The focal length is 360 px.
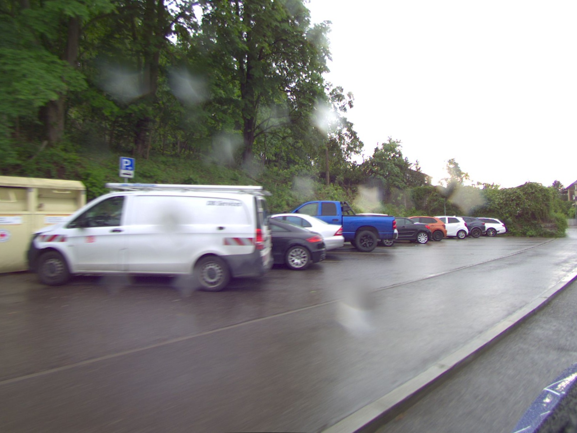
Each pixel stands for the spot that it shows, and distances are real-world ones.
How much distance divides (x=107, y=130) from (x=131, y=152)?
1.77 meters

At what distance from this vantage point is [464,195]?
108 ft

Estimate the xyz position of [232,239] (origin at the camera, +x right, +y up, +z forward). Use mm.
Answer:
(-1048, -407, 6571)

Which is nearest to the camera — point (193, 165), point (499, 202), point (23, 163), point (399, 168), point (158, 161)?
point (23, 163)

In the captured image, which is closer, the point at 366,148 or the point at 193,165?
the point at 193,165

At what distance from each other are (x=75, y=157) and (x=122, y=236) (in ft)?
29.8

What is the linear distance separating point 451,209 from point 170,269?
32189 millimetres

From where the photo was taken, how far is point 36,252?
6.72 meters

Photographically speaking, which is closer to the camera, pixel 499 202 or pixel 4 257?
pixel 4 257

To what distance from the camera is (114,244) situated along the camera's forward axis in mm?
6675

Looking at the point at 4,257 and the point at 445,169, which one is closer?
the point at 4,257

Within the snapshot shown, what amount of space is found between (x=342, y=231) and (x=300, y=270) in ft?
18.3

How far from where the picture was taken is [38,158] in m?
12.6

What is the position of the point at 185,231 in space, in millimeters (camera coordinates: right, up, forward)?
(-1930, -275, 6612)

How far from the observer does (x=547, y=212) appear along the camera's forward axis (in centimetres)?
3049

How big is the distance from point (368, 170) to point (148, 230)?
35820 mm

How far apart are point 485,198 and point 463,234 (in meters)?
10.9

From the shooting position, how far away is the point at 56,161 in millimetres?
13064

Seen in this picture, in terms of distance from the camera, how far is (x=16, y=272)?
26.2 ft

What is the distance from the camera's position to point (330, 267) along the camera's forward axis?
32.1ft

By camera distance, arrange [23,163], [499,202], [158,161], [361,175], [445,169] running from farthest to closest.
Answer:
[361,175] > [445,169] > [499,202] > [158,161] > [23,163]

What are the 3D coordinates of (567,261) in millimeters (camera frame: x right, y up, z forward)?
(8978, -1378, 12099)

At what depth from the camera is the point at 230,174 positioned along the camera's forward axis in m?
21.9
